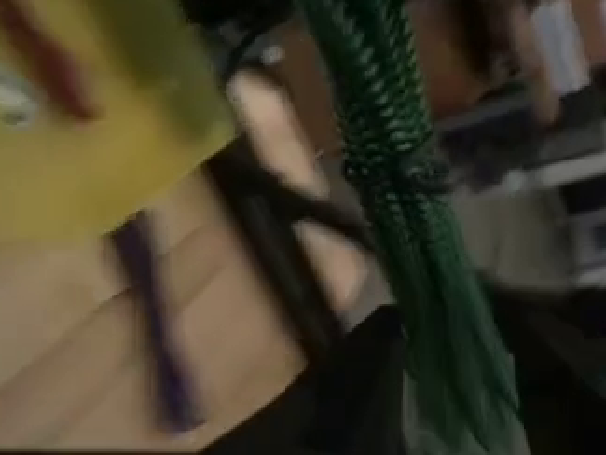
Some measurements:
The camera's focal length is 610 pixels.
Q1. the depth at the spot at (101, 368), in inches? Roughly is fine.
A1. 17 inches, roughly.

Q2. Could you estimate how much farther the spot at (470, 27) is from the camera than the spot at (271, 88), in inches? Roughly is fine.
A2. Around 55 inches, I think.

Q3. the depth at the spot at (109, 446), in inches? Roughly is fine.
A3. Its depth is about 16 inches.

